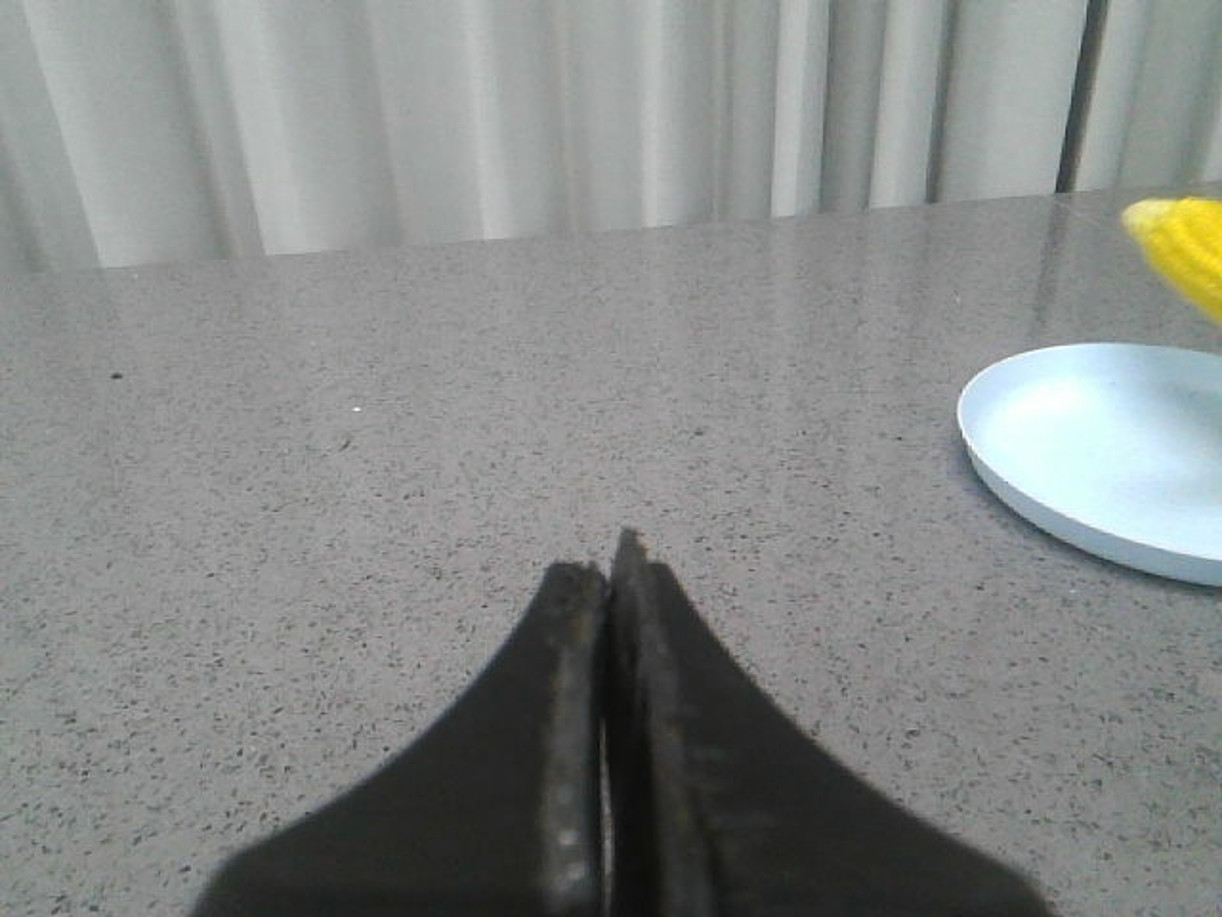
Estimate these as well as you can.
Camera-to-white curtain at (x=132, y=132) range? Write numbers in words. twenty-eight inches
